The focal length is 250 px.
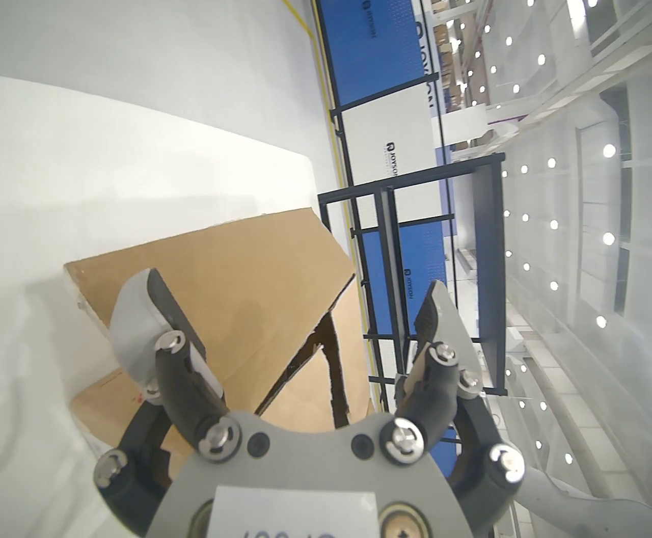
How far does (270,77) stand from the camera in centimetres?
170.4

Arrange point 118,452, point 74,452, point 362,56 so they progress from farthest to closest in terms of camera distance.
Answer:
point 362,56 → point 74,452 → point 118,452

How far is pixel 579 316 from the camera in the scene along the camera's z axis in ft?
12.63

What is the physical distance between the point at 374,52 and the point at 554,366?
226.93 inches

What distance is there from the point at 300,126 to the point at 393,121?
1.14 m

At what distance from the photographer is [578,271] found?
12.260 feet

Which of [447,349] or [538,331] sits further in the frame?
[538,331]

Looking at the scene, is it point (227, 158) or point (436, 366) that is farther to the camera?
point (227, 158)

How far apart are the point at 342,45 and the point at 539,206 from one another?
15.015 feet

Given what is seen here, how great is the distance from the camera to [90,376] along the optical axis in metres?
0.19

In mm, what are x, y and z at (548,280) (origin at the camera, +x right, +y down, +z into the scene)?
(4565, 136, 4460)

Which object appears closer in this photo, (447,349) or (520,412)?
(447,349)

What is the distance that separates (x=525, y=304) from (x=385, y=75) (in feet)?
17.12

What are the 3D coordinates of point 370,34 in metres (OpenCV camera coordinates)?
(0.606, -2.476, 2.387)

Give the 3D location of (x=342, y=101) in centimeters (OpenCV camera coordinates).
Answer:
(34.3, -194.3, 270.0)

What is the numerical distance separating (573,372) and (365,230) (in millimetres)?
4392

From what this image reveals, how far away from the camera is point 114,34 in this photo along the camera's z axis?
772 millimetres

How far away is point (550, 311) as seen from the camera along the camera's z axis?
14.797ft

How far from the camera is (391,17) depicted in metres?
2.27

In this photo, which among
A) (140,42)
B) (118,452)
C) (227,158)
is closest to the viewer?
(118,452)

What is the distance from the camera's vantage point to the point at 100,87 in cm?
74.1

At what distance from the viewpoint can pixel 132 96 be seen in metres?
0.84

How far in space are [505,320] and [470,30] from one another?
569.8cm
